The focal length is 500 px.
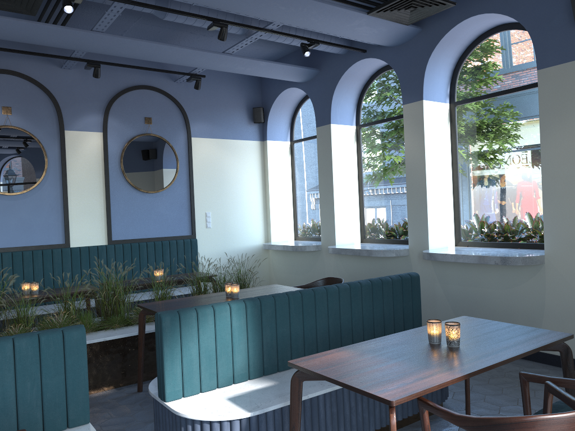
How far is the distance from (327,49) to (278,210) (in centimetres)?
288

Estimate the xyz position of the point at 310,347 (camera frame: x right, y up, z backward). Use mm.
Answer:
(155, -900, -3389)

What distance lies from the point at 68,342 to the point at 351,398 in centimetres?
167

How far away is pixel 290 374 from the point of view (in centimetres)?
320

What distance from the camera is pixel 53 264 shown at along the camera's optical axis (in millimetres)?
6315

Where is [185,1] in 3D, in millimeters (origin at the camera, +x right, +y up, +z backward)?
(-952, 1986, -4628)

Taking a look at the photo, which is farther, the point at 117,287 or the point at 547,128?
the point at 117,287

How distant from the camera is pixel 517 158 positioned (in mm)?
5228

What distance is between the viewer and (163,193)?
23.8 ft

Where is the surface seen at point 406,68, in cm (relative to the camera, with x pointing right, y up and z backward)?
(137, 170, -575)

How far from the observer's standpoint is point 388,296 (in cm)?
384

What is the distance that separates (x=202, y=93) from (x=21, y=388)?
593 cm

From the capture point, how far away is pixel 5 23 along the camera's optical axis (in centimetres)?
481

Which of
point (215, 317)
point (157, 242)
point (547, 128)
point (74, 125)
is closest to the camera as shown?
point (215, 317)

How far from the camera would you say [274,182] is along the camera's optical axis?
827 cm

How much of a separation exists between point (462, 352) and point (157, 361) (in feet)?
5.50

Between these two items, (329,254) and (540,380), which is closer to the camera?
(540,380)

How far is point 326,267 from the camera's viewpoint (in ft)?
23.2

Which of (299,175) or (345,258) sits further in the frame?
(299,175)

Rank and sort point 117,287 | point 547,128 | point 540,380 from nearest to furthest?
point 540,380
point 547,128
point 117,287

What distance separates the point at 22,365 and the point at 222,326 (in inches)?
42.2

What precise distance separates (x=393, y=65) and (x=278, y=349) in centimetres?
398

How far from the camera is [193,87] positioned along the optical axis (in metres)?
7.56
